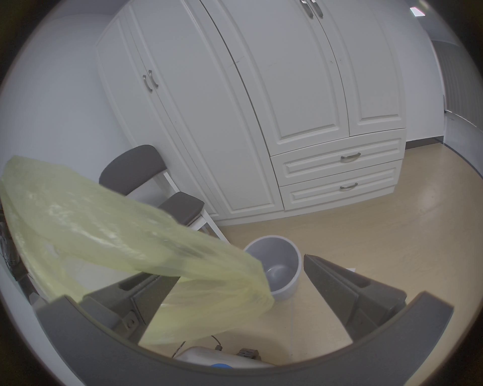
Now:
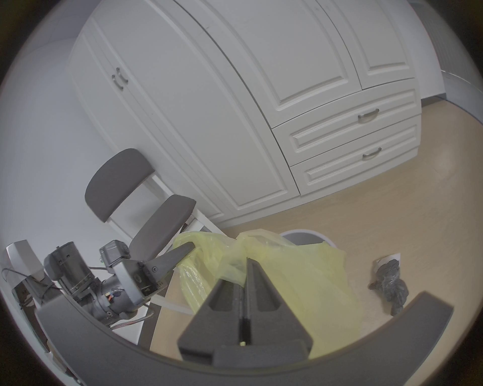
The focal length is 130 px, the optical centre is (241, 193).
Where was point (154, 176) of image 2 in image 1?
[165, 173]
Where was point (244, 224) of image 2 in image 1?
[234, 226]
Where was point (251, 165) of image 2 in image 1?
[249, 180]
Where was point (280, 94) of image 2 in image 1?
[282, 132]
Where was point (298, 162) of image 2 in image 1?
[287, 185]
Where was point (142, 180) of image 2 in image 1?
[155, 174]
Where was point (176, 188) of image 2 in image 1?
[182, 186]
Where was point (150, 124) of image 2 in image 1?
[172, 129]
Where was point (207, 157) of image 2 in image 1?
[215, 167]
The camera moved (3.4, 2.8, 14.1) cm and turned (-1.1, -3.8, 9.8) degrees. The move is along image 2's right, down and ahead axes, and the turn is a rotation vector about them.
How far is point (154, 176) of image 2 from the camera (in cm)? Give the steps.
Same point in image 1: (165, 173)
Lens distortion: too large to triangulate
Depth by eye ≈ 61.0 cm
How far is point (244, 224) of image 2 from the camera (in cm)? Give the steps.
Same point in image 1: (234, 226)
Lens distortion: small
With the camera's turn undone = (234, 226) rotated by (1.1, 3.8, -9.8) degrees = (248, 223)
Parallax in x = 248 − 244 = 4 px, too small to triangulate
Depth by eye ≈ 83.5 cm
